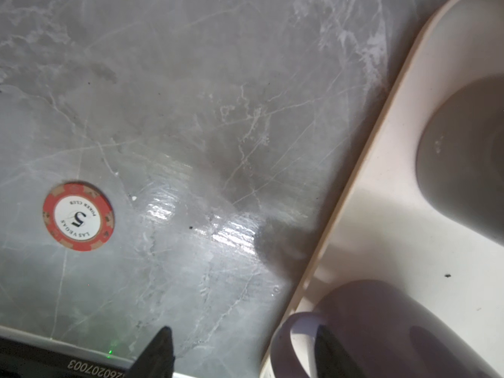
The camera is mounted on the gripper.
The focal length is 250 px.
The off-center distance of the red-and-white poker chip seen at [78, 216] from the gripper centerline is 0.097 meters to the left.
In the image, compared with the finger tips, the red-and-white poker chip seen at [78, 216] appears higher.
